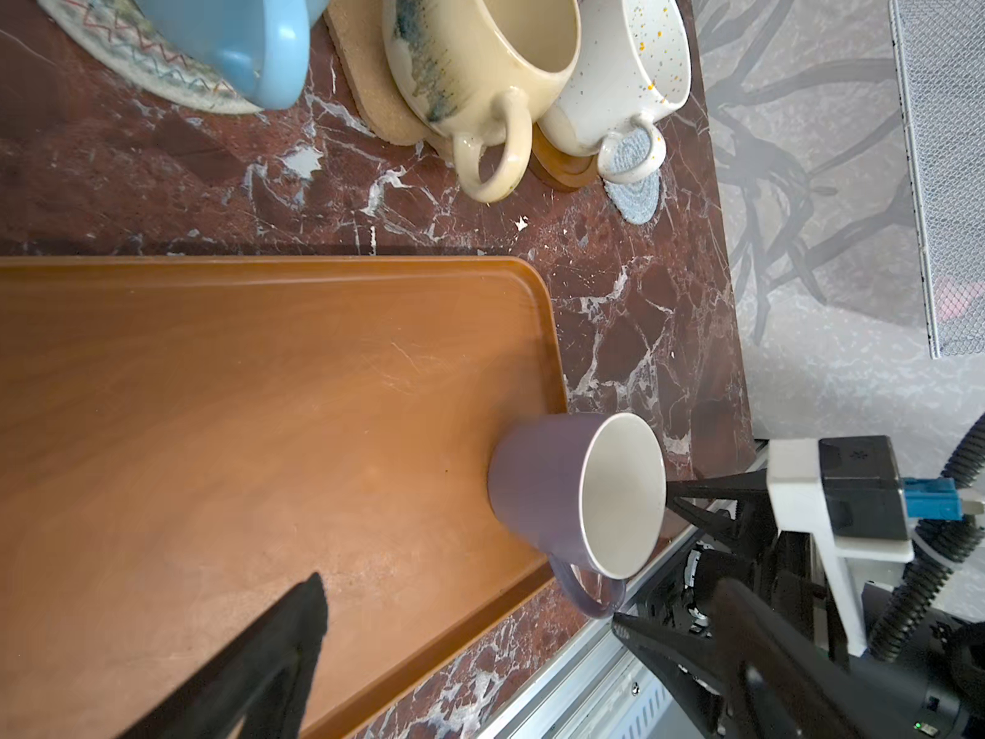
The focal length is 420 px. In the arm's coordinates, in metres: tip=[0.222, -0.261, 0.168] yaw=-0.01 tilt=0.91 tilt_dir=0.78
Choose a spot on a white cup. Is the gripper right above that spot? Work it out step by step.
White cup: at (627, 85)
Spot straight below the gripper: (304, 509)
Error right in the picture ≈ 0.156 m
Error up in the picture ≈ 0.247 m
Picture right, in the arm's axes = (cos(yaw), sin(yaw)) = (cos(-0.01), sin(-0.01)) = (1.000, -0.010)
Picture up, in the arm's axes = (-sin(yaw), cos(yaw)) = (0.010, 1.000)
Move = error right × picture right + error up × picture up = 0.156 × (1.000, -0.010) + 0.247 × (0.010, 1.000) = (0.158, 0.245) m
Goal = tip + move = (0.222, -0.261) + (0.158, 0.245) = (0.380, -0.016) m
Length of the move = √(0.158² + 0.245²) = 0.292 m
Lined up (within 0.02 m)? 0.292 ≥ 0.02, so no
